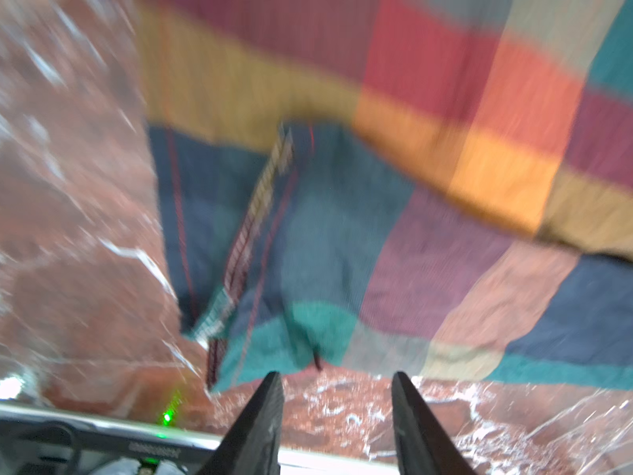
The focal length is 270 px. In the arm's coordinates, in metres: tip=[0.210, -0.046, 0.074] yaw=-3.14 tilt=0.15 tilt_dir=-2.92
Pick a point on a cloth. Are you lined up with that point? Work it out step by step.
Cloth: pixel (541, 111)
Spot straight below the gripper: (319, 286)
Offset right in the picture ≈ 0.107 m
Offset up in the picture ≈ 0.084 m
Picture right, in the arm's axes = (cos(yaw), sin(yaw)) = (cos(-3.14), sin(-3.14)) = (-1.000, -0.002)
Picture up, in the arm's axes = (-sin(yaw), cos(yaw)) = (0.002, -1.000)
Move = offset right × picture right + offset up × picture up = 0.107 × (-1.000, -0.002) + 0.084 × (0.002, -1.000) = (-0.107, -0.084) m
New position = tip + move = (0.210, -0.046) + (-0.107, -0.084) = (0.103, -0.130) m
Length of the move = √((-0.107)² + (-0.084)²) = 0.136 m
Lined up (within 0.02 m)? 0.136 ≥ 0.02, so no
